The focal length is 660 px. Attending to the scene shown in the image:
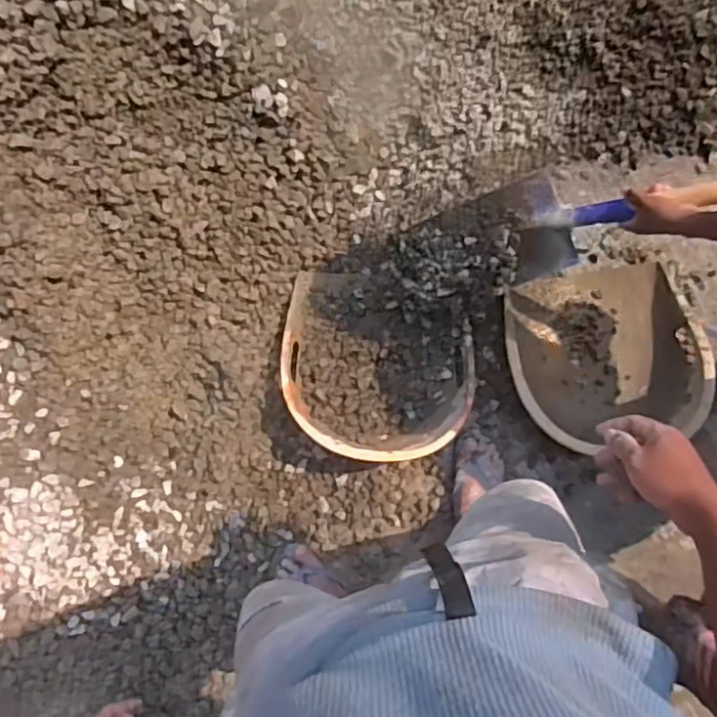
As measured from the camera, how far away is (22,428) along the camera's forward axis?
3.979 feet

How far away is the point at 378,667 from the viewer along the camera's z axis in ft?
1.412

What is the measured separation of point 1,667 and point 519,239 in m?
1.277

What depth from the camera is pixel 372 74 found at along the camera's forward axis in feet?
4.343

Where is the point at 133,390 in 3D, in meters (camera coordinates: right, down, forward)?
(-0.450, 0.064, 1.336)

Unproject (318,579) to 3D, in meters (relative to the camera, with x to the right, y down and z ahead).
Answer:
(-0.083, 0.468, 1.396)

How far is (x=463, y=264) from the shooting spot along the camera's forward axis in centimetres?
123.1

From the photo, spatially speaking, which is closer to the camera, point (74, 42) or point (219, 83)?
point (74, 42)

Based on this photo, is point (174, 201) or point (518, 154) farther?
point (518, 154)

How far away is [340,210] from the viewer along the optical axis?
4.672ft

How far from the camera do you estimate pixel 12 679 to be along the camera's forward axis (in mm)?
1265

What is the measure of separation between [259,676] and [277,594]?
0.822 ft

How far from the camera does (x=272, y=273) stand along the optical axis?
55.52 inches

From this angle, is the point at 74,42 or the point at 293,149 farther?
the point at 293,149

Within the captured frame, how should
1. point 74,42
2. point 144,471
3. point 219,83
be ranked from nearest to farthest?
point 74,42 < point 219,83 < point 144,471

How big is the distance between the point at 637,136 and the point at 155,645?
1.515 metres

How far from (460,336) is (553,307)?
0.230 metres

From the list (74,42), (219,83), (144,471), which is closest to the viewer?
(74,42)

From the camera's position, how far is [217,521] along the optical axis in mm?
1420

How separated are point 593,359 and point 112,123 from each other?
1080 millimetres

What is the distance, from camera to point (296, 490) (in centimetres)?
144.6

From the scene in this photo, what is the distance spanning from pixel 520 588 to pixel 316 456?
0.918 metres

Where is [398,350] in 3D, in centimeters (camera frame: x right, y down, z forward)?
(8.4, -1.7, 139.7)
